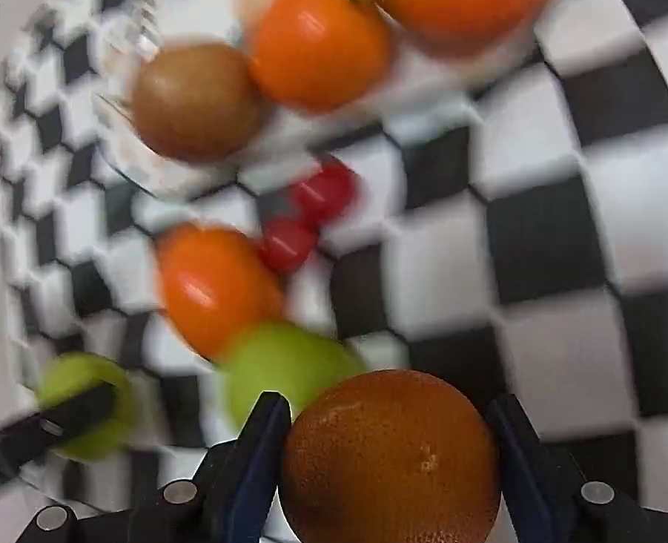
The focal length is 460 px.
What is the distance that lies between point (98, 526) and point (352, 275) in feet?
0.428

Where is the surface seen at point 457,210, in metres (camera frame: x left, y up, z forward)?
(-0.042, 0.021, 0.152)

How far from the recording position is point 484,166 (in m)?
0.152

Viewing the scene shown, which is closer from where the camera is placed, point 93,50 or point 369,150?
point 369,150

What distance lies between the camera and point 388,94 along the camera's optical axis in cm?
18.2

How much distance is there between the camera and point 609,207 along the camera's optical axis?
117 millimetres

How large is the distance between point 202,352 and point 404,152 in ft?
0.387

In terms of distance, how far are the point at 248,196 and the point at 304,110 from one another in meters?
0.054

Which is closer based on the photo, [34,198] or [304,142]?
[304,142]

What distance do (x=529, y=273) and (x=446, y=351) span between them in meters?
0.037

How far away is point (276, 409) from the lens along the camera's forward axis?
4.09 inches

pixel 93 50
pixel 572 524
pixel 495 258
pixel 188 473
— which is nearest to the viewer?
pixel 572 524

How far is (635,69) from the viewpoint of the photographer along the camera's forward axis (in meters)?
0.118

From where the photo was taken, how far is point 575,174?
126 millimetres

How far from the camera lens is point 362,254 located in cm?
17.7

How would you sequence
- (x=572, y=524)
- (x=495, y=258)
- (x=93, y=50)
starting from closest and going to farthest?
(x=572, y=524), (x=495, y=258), (x=93, y=50)

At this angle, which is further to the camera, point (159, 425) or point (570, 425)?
point (159, 425)

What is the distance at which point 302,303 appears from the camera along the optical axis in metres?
0.197

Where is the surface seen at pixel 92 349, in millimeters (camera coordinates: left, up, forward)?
(159, -48, 266)

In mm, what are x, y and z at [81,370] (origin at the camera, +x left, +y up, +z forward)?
(119, -44, 187)

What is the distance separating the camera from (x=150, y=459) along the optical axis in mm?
229

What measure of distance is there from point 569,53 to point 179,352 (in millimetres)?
223

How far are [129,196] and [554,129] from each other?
23.2cm
